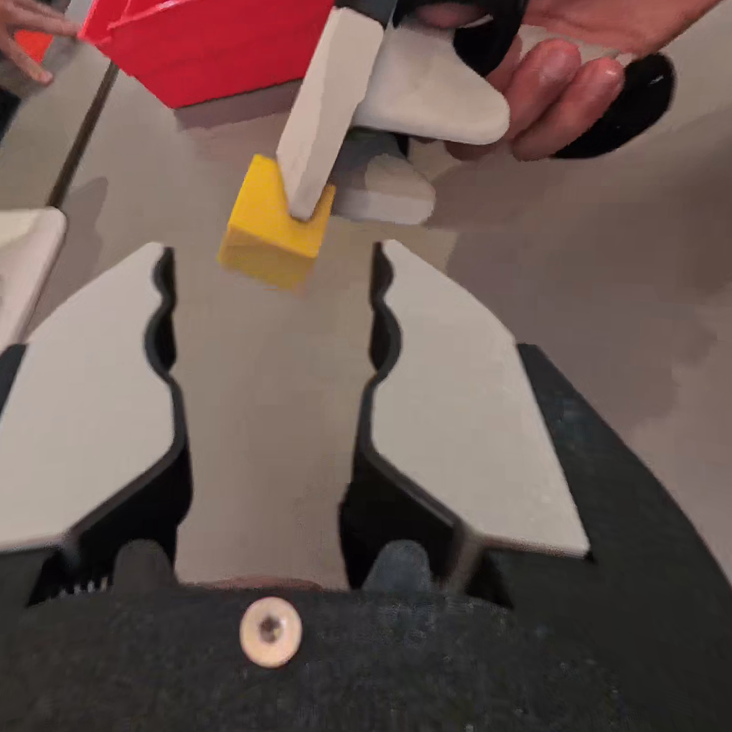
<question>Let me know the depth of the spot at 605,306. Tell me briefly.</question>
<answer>Close to 10.5in.</answer>
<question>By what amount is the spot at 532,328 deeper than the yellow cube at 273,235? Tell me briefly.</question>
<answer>About 5.7in further away.</answer>
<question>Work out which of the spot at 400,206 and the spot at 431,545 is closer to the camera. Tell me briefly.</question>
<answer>It's the spot at 431,545.</answer>
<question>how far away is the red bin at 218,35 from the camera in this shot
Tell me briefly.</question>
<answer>Close to 12.8in.</answer>
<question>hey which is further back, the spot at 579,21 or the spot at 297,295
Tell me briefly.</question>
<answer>The more distant is the spot at 297,295.</answer>
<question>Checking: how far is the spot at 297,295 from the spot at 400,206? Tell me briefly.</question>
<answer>About 5.8in apart.</answer>
